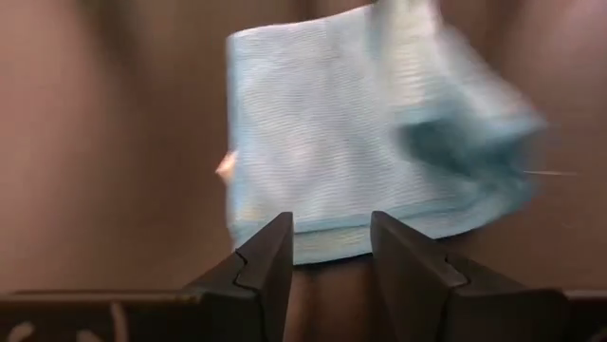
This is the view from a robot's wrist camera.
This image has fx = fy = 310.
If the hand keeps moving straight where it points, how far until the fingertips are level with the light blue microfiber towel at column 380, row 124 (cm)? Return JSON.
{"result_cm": 5.8}
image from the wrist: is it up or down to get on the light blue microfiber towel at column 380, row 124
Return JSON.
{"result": "up"}
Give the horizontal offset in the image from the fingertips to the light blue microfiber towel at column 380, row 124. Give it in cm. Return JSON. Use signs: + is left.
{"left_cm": -2.7}
